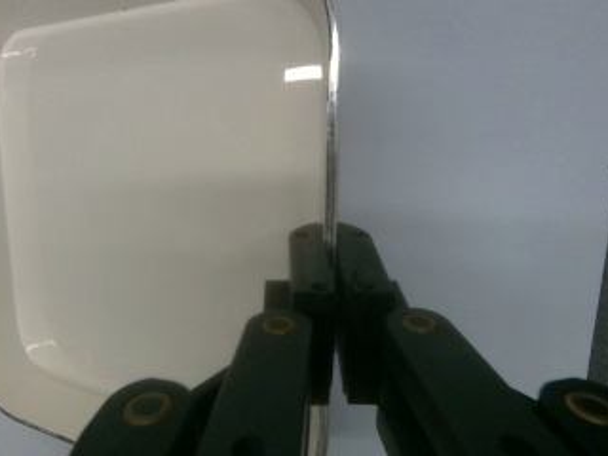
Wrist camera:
If I drew a straight line from the dish near (152, 189) to the point at (289, 168), how long would it be, in centimeters?
5.4 centimetres.
Find the distance between the point at (171, 299) and the camera. I need it in centimeters.
15.9 centimetres.
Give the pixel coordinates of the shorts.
Not in frame.
